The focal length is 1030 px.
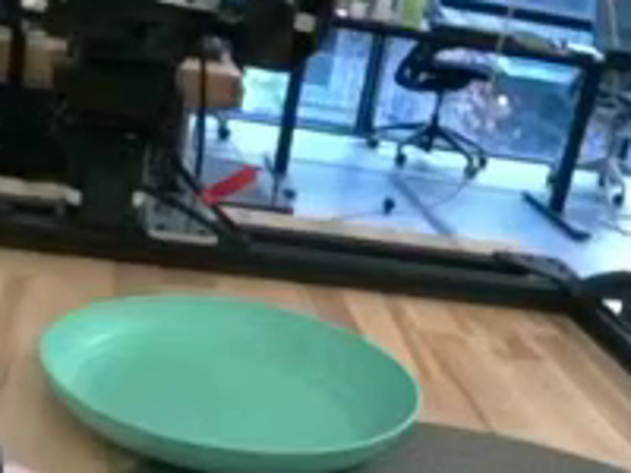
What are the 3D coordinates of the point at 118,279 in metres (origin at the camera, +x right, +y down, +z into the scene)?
(-0.135, 0.029, 0.698)

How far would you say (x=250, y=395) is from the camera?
1.820ft

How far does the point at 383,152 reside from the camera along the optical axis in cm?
455.3

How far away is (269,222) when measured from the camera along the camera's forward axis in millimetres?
855

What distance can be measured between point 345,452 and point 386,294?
0.32m

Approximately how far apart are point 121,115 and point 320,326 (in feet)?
0.70

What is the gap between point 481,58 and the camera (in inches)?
176.51

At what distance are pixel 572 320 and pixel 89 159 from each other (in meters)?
0.38

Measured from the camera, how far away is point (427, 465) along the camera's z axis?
0.52 meters

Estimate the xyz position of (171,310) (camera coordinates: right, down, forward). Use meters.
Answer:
(-0.086, 0.044, 0.608)

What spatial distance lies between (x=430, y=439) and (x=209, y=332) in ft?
0.48

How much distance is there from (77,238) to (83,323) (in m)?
0.18

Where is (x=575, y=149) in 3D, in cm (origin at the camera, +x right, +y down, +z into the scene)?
(111.1, -36.6, 453.6)

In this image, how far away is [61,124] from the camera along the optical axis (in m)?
0.72

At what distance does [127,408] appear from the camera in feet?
1.68

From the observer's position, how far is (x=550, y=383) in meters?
0.67

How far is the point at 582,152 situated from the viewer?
15.681ft
